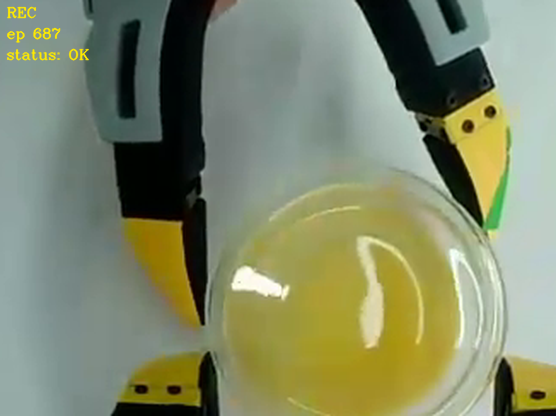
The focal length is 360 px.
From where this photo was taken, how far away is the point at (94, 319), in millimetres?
about 138 mm
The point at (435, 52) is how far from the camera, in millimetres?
about 88 mm
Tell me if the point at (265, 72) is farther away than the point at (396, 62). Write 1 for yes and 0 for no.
1
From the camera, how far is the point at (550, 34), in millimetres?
about 186 mm
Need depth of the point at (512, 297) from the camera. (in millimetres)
about 138 mm
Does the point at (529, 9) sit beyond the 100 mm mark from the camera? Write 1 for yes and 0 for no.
1
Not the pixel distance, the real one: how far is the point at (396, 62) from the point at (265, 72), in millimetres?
about 84 mm
